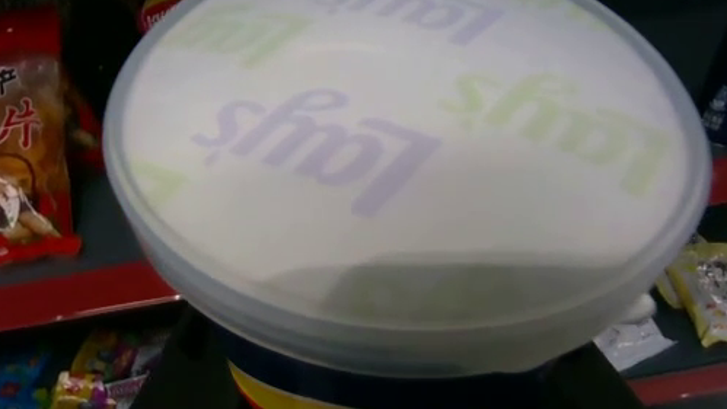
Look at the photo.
Query: At what distance from the camera does the spot at pixel (56,171) appear? Use a full sentence.
Result: Relative to the camera, the spot at pixel (56,171) sits at a depth of 453 millimeters.
Query: At what distance from the camera does the spot at pixel (45,216) appear? Use a full sentence.
Result: Relative to the camera, the spot at pixel (45,216) sits at a depth of 419 millimeters.
Query: At what distance from the camera does the spot at pixel (44,368) appear? Use a full sentence.
Result: Relative to the camera, the spot at pixel (44,368) sits at a depth of 807 millimeters.
